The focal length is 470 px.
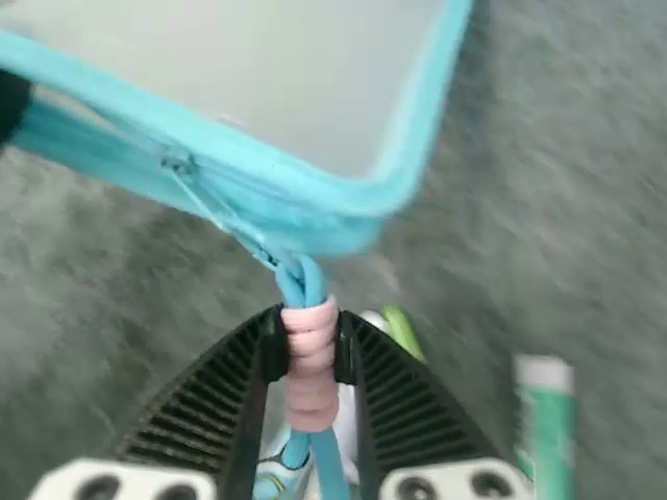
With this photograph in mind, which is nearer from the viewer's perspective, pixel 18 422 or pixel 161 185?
pixel 161 185

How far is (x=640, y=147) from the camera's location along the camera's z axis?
0.233m

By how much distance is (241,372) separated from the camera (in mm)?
103

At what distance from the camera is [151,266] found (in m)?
0.216

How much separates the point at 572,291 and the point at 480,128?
0.089m

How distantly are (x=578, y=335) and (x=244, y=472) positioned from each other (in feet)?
0.585

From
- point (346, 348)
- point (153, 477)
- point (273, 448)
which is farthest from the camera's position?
point (273, 448)

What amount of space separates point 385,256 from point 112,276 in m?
0.125

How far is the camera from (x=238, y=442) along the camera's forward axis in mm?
85

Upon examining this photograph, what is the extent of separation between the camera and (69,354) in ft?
0.684

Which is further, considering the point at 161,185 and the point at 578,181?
the point at 578,181

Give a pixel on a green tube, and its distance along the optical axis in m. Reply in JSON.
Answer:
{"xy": [544, 421], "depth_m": 0.197}

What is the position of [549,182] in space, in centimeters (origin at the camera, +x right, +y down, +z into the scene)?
(10.0, -3.3, 22.9)

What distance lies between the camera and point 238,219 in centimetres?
13.7

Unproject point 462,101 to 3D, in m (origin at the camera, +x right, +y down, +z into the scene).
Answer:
(0.060, -0.075, 0.237)

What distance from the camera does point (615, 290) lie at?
21.9 cm

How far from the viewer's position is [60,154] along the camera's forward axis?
0.138m

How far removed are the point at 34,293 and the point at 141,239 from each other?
0.172ft
